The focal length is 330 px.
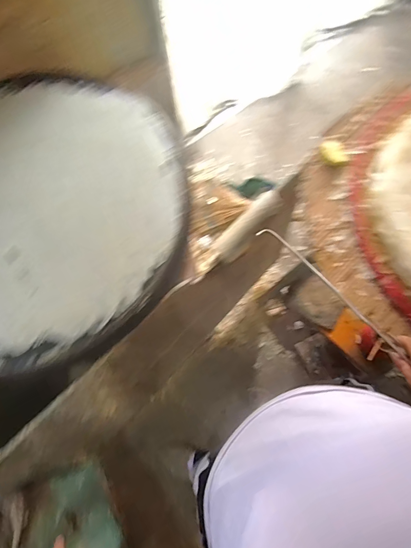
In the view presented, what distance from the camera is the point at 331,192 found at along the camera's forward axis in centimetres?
68.5

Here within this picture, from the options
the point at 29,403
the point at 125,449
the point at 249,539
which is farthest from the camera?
the point at 125,449

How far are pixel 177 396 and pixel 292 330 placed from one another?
48.6cm

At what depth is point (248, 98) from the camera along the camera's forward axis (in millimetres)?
1578

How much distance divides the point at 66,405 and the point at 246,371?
2.378 ft

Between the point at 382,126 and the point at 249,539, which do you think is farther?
the point at 382,126

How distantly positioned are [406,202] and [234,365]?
2.681ft

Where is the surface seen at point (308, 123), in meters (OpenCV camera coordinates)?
(0.479, -0.702, 1.553)

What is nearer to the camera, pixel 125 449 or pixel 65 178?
pixel 65 178

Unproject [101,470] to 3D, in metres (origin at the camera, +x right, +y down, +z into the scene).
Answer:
(-0.348, 0.658, 1.110)

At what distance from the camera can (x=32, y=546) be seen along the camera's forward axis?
724 millimetres

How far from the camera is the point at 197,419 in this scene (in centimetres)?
120.6

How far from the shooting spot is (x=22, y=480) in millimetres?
716

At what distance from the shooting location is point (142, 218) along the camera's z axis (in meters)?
0.615

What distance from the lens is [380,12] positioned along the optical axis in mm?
1524

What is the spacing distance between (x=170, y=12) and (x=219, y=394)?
1650mm

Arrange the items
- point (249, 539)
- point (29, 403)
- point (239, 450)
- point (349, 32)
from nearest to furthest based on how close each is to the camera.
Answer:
1. point (249, 539)
2. point (239, 450)
3. point (29, 403)
4. point (349, 32)

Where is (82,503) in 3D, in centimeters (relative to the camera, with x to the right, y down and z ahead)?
(-35.3, 66.0, 95.7)

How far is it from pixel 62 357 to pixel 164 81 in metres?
0.940

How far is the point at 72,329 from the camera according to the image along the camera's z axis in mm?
559

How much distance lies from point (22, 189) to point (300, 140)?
1329 mm

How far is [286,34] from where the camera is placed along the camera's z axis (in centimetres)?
162.7

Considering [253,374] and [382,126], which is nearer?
[382,126]
